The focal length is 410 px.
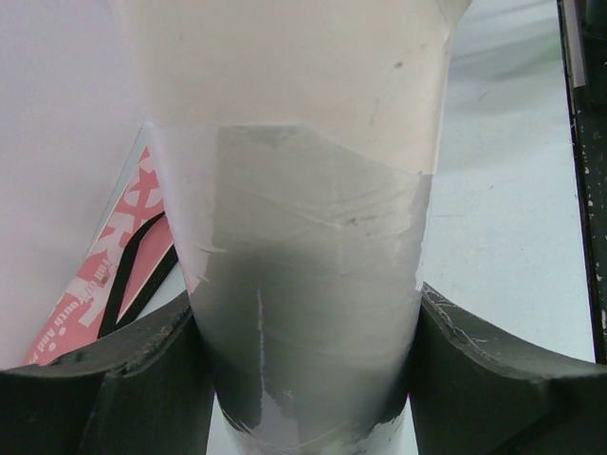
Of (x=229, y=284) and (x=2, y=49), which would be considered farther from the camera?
(x=2, y=49)

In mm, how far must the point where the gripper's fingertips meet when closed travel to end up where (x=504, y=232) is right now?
277

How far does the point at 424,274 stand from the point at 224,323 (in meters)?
0.326

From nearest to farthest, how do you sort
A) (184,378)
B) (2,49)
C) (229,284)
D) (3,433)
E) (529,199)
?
(3,433) → (229,284) → (184,378) → (529,199) → (2,49)

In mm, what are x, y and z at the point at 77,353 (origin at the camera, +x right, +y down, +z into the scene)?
(-42, 23, 77)

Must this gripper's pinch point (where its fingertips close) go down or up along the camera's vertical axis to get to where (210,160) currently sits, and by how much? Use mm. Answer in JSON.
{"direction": "up", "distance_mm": 28}

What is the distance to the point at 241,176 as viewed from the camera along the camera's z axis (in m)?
0.064

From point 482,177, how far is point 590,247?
11.6 cm

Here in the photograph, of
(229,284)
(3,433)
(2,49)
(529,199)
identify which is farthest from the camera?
(2,49)

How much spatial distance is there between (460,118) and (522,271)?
0.627 feet

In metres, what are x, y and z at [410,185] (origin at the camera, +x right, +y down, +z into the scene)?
(0.019, -0.007, 0.072)

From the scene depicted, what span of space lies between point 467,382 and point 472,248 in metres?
0.315

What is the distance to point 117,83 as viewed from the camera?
79.2 cm

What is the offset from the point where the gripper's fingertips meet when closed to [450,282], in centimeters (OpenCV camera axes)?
(13.1, 3.2, 21.7)

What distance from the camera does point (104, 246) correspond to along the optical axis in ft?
2.124

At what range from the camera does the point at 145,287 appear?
0.561 meters

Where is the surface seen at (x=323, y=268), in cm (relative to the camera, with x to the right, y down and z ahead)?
(0.4, 0.7, 7.3)

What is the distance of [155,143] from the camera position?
0.072 meters

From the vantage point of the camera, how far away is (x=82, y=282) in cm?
63.6

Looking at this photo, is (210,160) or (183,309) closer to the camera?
(210,160)

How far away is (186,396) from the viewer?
0.099 metres

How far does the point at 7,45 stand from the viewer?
2.104ft

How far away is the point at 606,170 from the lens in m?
0.338

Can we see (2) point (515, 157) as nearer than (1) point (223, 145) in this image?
No

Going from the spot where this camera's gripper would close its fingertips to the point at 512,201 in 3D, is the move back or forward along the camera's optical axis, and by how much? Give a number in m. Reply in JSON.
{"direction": "forward", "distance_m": 0.222}

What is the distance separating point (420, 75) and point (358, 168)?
17 millimetres

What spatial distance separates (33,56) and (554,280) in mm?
794
